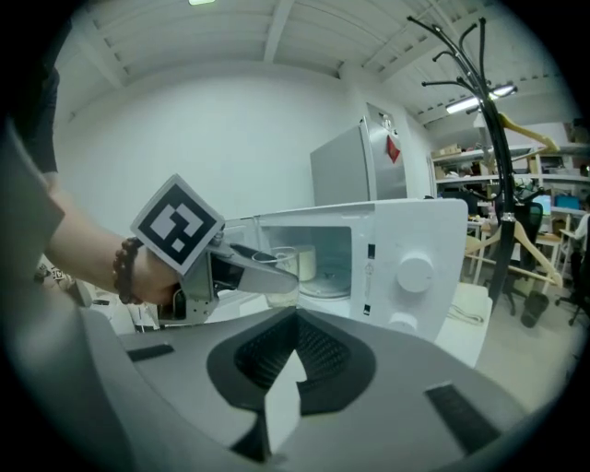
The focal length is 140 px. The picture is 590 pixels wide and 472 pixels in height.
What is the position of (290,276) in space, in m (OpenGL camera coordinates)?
(-0.004, -0.053, -0.168)

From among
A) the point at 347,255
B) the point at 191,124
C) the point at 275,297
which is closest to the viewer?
the point at 275,297

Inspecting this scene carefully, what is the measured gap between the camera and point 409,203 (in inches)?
4.37

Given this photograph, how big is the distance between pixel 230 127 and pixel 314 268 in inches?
47.96

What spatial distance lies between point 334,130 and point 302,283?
146.6cm

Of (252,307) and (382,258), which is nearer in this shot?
(382,258)

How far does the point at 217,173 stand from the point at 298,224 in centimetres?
96.9

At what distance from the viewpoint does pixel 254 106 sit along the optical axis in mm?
928

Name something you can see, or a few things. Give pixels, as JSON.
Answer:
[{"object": "coat stand", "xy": [493, 138]}]

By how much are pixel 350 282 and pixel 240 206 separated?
923mm

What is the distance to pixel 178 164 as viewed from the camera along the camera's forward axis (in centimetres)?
81.0

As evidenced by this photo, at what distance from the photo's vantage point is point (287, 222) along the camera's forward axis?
0.990 ft

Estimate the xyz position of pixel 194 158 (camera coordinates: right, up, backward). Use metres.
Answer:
(-0.762, 0.572, -0.845)

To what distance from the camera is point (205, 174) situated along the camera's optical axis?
0.890 metres

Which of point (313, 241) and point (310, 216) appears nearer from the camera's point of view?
point (310, 216)

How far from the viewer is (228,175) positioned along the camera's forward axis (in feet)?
3.105

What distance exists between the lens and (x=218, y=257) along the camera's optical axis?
0.128m

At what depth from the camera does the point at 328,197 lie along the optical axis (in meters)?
0.973
